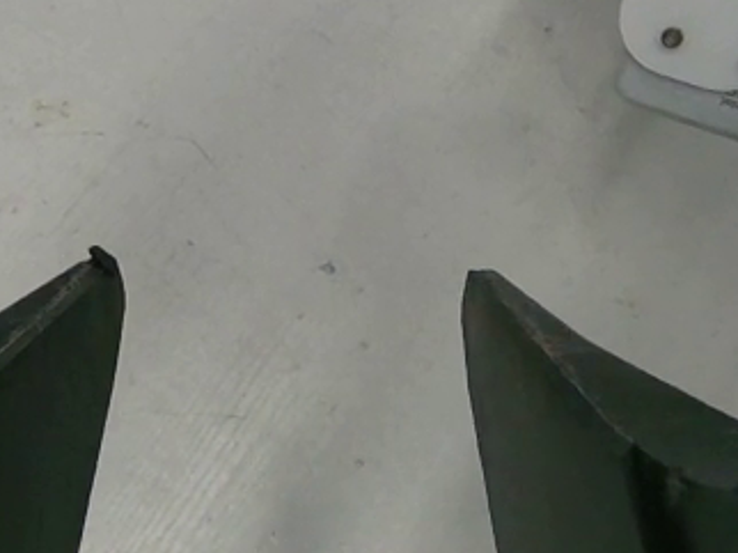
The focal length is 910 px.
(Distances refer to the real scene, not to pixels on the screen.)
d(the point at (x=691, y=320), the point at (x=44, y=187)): 24 cm
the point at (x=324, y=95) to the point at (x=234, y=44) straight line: 4 cm
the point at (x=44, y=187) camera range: 34 cm
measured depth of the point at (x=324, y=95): 35 cm
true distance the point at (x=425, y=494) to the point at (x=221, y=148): 15 cm
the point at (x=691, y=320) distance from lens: 33 cm
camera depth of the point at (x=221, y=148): 34 cm
